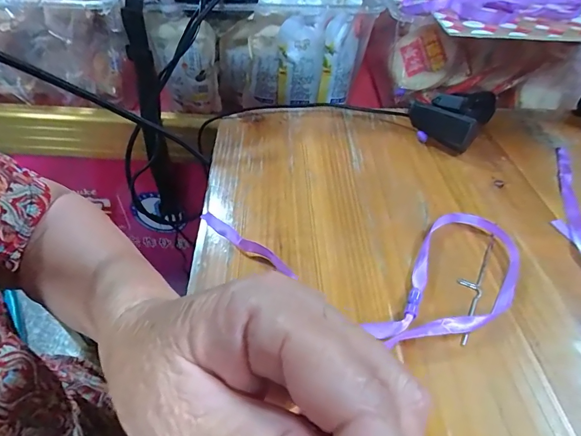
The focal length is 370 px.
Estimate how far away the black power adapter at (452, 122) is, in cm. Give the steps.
Opposite edges: (408, 112), (494, 112)
Physical span ≈ 9.1 cm
Span in pixels = 494 − 408 = 86 px
Distance from the camera = focal length × physical span / span in pixels = 370 × 9.1 / 86 = 39.2 cm
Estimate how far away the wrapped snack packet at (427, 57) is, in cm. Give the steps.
Opposite edges: (423, 25), (423, 89)
Physical span ≈ 8.1 cm
Span in pixels = 89 − 25 = 64 px
Distance from the camera = focal length × physical span / span in pixels = 370 × 8.1 / 64 = 46.8 cm
